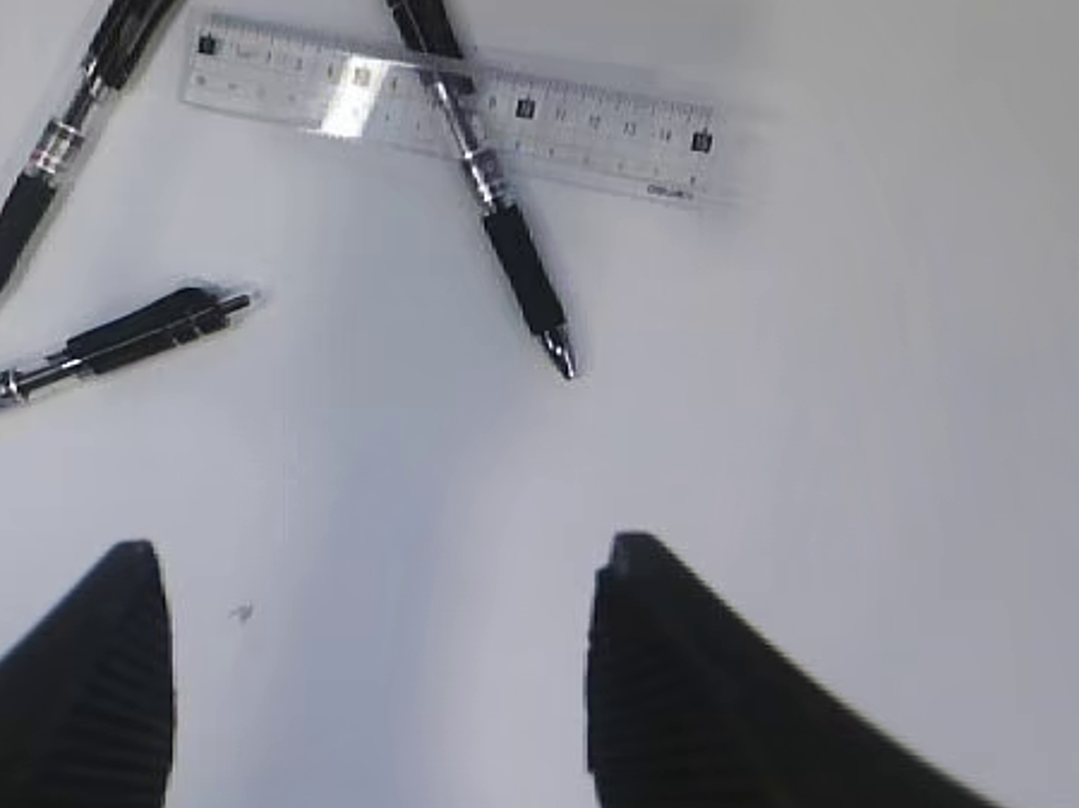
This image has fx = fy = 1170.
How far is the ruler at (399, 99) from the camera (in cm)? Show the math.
Real span: about 16.2 cm
Edges: (188, 60), (718, 158)
Span in the image = sqrt((718 - 188)^2 + (158 - 60)^2) = 539 px
Distance = focal length * real span / span in the image = 1170 * 16.2 / 539 = 35.2 cm
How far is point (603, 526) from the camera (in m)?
0.350
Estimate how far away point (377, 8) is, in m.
0.357
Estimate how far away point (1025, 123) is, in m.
0.338
